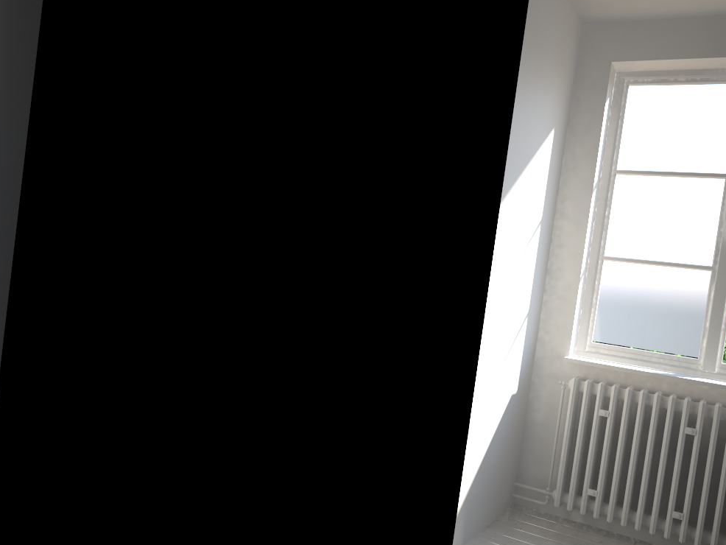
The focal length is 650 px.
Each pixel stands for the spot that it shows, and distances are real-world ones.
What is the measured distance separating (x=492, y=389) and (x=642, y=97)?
181 cm

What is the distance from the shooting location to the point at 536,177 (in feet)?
10.1

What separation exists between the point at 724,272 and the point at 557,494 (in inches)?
54.2

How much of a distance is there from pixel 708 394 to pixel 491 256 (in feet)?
5.65

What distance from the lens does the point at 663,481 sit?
3.06 meters

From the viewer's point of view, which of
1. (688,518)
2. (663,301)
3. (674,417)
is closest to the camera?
(688,518)

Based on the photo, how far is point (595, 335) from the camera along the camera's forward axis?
351 centimetres

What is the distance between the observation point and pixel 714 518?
2884 millimetres

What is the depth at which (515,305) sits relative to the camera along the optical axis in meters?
3.04

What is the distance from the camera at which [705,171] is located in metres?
3.32

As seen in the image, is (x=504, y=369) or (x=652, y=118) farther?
(x=652, y=118)

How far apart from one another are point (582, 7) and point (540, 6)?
613 millimetres

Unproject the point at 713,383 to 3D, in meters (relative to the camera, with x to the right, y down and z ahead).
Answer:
(1.62, 0.51, 2.98)

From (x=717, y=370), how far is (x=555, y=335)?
79 centimetres

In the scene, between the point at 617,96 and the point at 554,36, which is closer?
the point at 554,36

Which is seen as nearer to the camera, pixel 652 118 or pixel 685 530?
pixel 685 530

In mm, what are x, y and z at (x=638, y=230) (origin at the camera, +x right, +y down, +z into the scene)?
(1454, -219, 3450)

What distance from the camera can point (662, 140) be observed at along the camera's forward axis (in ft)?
11.2

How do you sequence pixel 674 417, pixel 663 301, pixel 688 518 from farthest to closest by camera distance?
pixel 663 301 → pixel 674 417 → pixel 688 518

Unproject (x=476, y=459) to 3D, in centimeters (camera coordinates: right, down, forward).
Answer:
(50, 81, 281)

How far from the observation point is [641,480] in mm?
3174

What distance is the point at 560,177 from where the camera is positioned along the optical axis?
3479 millimetres

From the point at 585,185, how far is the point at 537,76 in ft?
2.49
